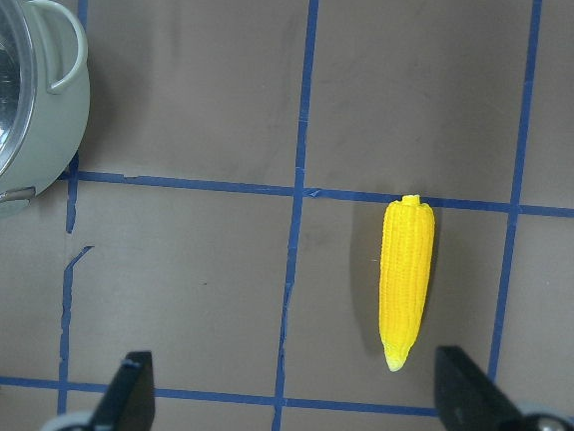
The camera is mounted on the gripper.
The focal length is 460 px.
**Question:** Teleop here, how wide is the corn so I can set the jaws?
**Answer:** 4.5 cm

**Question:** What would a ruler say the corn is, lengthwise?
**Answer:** 18.5 cm

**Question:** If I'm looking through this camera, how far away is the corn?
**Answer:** 45.7 cm

